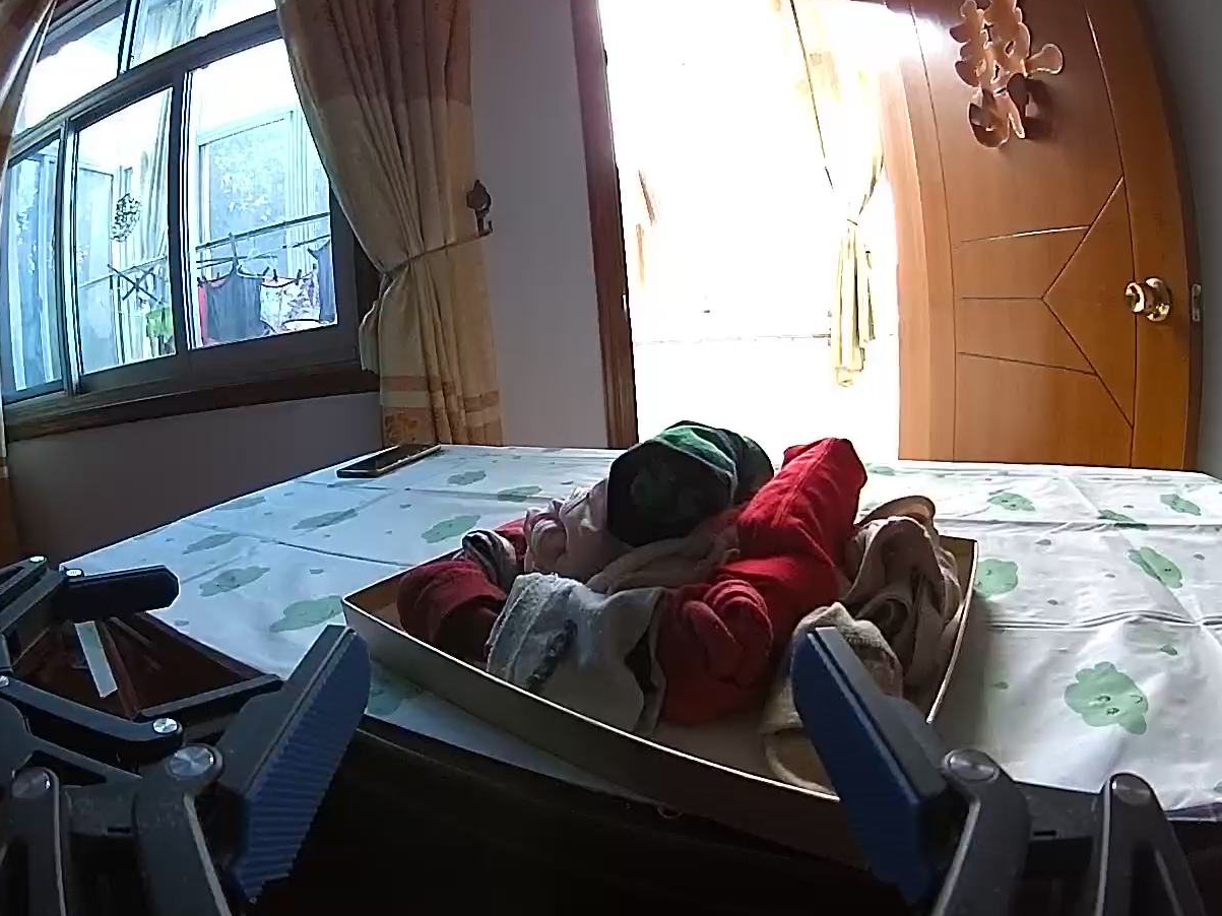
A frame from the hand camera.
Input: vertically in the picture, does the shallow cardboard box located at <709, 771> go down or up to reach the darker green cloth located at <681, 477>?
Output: up
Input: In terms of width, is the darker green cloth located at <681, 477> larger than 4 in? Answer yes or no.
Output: no
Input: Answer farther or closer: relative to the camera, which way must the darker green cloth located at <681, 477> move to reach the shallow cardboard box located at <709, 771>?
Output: closer
